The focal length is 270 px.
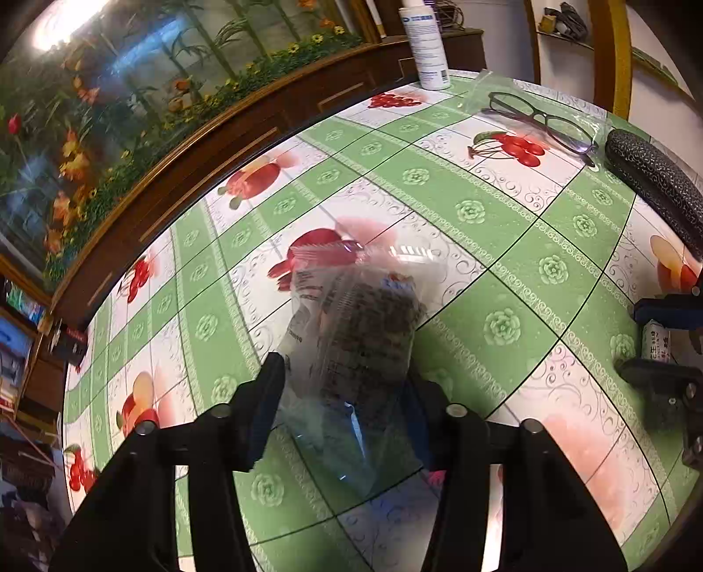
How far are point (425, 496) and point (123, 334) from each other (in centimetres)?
32.3

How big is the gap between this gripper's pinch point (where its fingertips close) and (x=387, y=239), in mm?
86

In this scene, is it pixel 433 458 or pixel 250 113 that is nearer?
pixel 433 458

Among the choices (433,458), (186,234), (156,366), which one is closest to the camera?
(433,458)

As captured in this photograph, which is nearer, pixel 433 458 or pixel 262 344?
pixel 433 458

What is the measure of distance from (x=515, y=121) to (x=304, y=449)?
1.104 feet

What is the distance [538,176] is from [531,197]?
3.1 centimetres

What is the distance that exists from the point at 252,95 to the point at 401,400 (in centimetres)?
102.5

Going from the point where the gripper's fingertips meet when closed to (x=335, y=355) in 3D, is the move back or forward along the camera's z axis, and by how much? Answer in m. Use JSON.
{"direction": "back", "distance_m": 0.029}

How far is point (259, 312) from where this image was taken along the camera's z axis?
17.9 centimetres

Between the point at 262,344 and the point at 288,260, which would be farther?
the point at 288,260

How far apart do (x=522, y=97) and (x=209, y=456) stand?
0.351m

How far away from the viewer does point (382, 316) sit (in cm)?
10.5

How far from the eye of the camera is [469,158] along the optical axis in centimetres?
18.9

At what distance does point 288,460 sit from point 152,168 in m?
1.030

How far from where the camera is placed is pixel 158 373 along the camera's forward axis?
0.183 meters

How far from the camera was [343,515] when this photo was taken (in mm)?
95

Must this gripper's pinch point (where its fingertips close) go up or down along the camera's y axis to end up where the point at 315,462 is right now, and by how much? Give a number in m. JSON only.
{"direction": "down", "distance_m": 0.051}

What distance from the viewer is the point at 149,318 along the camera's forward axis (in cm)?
22.8

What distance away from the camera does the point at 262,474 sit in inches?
4.64

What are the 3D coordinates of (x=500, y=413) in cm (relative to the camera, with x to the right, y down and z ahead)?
(7.4, 5.7, 9.8)

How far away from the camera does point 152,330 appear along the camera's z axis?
8.48 inches

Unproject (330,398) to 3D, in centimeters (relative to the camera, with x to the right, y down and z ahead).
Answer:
(-0.3, 4.2, 9.7)

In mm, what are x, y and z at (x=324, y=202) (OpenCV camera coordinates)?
(-12, -71, 218)

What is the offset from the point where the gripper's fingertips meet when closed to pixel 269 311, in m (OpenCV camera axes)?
(-0.045, -0.020, 0.045)

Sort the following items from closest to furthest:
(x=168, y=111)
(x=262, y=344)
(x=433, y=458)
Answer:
1. (x=433, y=458)
2. (x=262, y=344)
3. (x=168, y=111)

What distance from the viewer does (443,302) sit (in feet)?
0.454
